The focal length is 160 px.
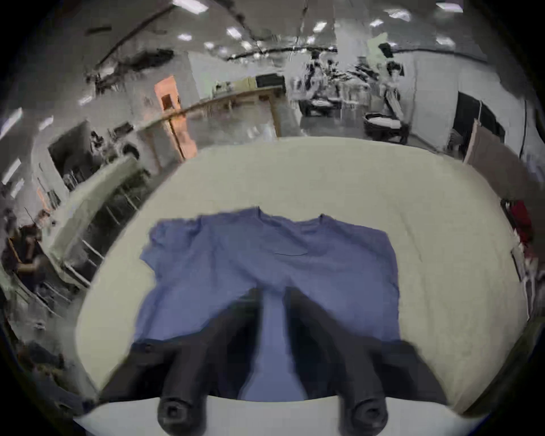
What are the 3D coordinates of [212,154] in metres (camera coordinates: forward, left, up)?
(0.755, 0.309, 0.330)

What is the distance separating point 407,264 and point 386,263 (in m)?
0.131

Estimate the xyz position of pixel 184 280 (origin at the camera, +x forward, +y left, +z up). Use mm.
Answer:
(266, 169, -120)

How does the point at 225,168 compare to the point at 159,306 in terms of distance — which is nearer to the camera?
the point at 159,306

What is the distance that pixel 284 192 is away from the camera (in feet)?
1.458

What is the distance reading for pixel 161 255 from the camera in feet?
1.012

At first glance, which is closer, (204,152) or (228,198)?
(228,198)

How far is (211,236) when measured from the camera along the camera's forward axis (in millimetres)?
338

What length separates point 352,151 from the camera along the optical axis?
2.008ft

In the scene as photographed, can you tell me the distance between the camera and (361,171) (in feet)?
1.591

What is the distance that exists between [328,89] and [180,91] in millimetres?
5512

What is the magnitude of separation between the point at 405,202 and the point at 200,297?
20.84 inches

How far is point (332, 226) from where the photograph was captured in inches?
9.97

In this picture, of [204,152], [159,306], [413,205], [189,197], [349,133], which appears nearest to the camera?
[159,306]

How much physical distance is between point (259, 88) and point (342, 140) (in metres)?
0.988

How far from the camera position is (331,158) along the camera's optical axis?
1.868ft

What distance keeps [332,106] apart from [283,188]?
3461 millimetres

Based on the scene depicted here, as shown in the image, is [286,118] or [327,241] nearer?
[327,241]

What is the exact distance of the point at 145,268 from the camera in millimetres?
302

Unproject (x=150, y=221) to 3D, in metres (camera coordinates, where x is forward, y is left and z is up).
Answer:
(0.435, 0.406, -0.009)

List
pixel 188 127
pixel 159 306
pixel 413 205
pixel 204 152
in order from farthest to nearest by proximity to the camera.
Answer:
pixel 188 127 → pixel 204 152 → pixel 413 205 → pixel 159 306

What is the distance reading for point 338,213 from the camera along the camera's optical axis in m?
0.362

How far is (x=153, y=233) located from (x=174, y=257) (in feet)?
0.383
